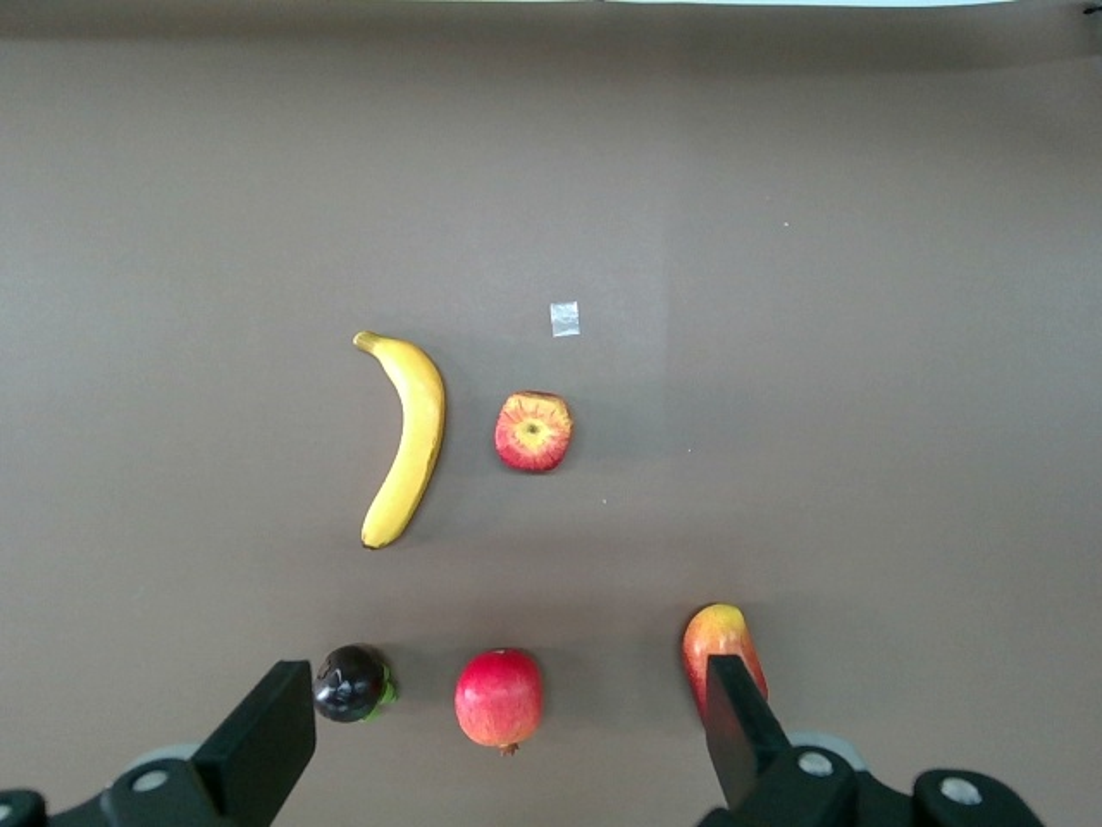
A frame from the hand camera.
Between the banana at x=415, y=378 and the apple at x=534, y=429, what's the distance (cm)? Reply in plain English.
Taking depth into account, the banana at x=415, y=378 and the apple at x=534, y=429 are 11.5 cm apart.
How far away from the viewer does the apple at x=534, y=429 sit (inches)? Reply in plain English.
Measured from the camera, the apple at x=534, y=429 is 21.5 in away.
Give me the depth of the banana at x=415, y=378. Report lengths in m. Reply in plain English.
The banana at x=415, y=378 lies at roughly 0.573 m from the camera.
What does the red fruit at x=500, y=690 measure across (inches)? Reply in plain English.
The real-world width of the red fruit at x=500, y=690 is close to 2.8 in.
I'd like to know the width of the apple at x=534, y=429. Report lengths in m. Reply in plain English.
The real width of the apple at x=534, y=429 is roughly 0.062 m.
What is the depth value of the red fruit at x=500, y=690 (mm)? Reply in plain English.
The red fruit at x=500, y=690 lies at roughly 551 mm from the camera.
